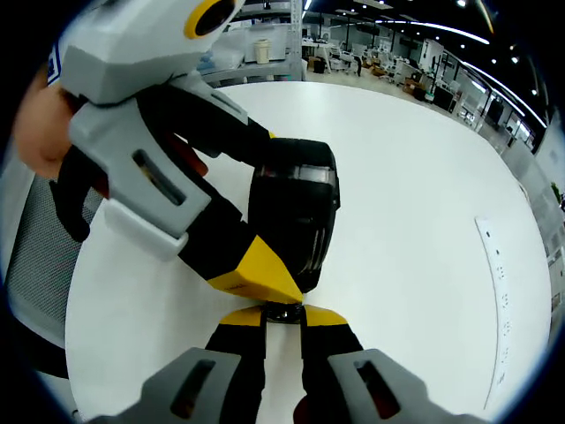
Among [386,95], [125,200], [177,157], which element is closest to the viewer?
[125,200]

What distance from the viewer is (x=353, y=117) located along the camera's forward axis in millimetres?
291

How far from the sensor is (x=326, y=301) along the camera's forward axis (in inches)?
5.04

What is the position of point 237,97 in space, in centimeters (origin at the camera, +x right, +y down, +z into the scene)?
(-11.2, -27.6, 35.5)

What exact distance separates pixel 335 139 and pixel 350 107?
5.88 inches

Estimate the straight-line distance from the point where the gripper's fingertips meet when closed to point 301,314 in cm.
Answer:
2.9

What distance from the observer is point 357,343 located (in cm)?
6.2

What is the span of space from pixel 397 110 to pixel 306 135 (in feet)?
0.97

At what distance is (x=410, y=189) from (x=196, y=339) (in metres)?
0.27

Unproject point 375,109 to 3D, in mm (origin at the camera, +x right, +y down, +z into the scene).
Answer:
(196, -236, 325)

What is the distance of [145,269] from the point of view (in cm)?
13.8

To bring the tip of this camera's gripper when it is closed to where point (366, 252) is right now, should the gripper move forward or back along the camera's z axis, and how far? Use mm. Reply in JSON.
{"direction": "forward", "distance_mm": 24}

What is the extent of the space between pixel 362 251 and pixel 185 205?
5.53 inches

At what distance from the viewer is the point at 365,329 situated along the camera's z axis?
114 millimetres

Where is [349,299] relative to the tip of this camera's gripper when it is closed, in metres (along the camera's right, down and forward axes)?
(0.044, 0.000, 0.003)

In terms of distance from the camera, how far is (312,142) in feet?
0.32

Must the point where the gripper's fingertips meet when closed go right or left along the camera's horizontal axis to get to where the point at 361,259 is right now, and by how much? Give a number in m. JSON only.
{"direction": "right", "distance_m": 0.060}

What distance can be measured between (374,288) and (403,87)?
499.2 centimetres

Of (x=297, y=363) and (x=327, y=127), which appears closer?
(x=297, y=363)

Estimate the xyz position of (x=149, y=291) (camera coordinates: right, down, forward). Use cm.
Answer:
(-12.4, 6.7, 12.7)

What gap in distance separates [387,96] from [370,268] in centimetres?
52.9

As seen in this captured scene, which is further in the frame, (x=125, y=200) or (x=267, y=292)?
(x=267, y=292)

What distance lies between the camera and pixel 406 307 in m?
0.12

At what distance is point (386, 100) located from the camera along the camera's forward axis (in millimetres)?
380

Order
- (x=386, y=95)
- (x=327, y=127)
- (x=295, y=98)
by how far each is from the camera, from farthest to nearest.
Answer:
(x=386, y=95) → (x=295, y=98) → (x=327, y=127)

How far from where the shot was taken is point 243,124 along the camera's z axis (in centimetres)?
11.4
